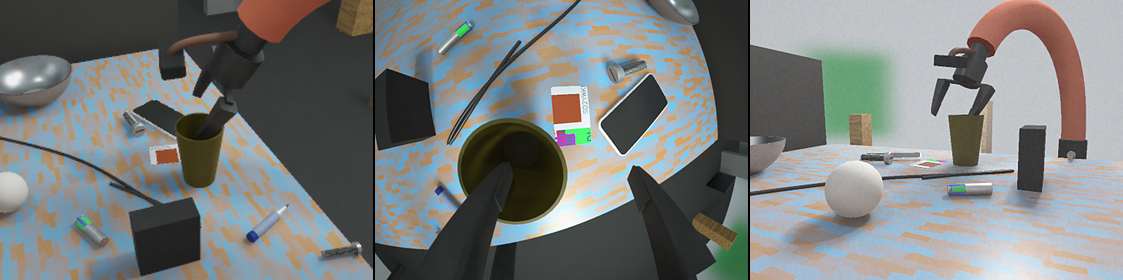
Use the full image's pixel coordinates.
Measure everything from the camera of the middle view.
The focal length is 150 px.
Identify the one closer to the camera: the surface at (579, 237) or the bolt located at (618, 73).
The bolt located at (618, 73)

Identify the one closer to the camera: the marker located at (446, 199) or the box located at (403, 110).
The box

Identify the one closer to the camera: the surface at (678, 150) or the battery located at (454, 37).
The battery located at (454, 37)

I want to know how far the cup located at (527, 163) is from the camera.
210 mm

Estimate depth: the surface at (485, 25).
175 mm

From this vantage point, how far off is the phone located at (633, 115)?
227 mm

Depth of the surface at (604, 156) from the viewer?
235 mm

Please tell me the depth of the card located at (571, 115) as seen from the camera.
217 mm

